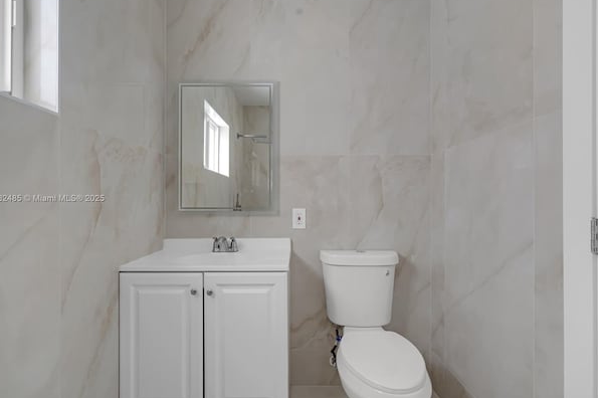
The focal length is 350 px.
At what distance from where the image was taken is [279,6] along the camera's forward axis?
1937mm

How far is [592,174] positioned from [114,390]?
1750 millimetres

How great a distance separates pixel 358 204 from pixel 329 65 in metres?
0.79

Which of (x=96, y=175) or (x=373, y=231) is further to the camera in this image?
(x=373, y=231)

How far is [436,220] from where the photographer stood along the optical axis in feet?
6.10

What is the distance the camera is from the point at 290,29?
1.94m

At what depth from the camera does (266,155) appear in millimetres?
1943

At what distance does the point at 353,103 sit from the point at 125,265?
4.61 ft

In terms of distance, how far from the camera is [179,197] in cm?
193

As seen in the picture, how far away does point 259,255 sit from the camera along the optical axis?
178cm

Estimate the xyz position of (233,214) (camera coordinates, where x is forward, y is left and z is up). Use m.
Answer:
(1.95, 0.37, -0.09)

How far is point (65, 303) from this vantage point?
3.57ft

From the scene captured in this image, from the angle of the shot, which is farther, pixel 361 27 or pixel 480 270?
pixel 361 27

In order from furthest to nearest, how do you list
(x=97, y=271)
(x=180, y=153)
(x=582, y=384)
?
(x=180, y=153), (x=97, y=271), (x=582, y=384)

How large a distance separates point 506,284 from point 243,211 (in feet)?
4.21

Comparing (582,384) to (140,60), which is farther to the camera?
(140,60)

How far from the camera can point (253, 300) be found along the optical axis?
1432mm

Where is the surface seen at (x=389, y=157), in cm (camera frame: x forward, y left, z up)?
(195, -51, 23)

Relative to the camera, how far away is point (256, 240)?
6.36 ft

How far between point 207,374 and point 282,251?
0.70m

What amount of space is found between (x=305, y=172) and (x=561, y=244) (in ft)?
4.03

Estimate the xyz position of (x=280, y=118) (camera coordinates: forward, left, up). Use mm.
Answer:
(1944, 101, 453)

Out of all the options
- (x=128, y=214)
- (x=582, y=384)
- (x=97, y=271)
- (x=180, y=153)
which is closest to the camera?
(x=582, y=384)
